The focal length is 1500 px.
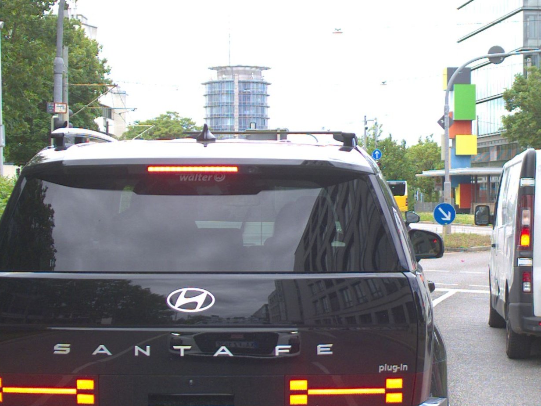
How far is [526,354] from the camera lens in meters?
13.5

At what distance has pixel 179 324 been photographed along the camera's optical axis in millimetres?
5101

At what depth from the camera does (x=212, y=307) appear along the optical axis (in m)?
5.06

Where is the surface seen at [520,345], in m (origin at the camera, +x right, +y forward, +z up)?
(2.29, 13.72, -1.29)

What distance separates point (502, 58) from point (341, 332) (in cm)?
4380

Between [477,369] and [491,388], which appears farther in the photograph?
[477,369]

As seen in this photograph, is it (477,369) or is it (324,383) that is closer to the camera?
(324,383)

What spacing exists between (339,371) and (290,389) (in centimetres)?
19

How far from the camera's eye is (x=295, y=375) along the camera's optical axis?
5.21 meters

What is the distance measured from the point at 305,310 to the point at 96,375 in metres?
0.86

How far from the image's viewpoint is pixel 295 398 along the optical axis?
5203mm

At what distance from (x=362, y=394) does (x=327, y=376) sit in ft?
0.57

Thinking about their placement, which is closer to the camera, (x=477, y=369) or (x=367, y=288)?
(x=367, y=288)

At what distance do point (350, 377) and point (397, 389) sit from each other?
234 mm

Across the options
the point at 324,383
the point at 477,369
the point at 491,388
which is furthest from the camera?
the point at 477,369

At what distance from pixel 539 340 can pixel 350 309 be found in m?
8.42

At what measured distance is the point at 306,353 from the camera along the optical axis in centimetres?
520

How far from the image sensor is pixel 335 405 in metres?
5.08

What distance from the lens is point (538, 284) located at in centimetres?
1292

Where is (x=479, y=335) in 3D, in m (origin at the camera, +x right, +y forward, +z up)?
(2.27, 16.30, -1.43)

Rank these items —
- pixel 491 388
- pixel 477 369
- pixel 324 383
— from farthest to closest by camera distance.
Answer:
pixel 477 369 > pixel 491 388 > pixel 324 383

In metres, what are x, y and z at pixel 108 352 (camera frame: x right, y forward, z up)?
(-0.56, 5.19, -0.51)

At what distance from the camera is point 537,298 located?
12.9 m
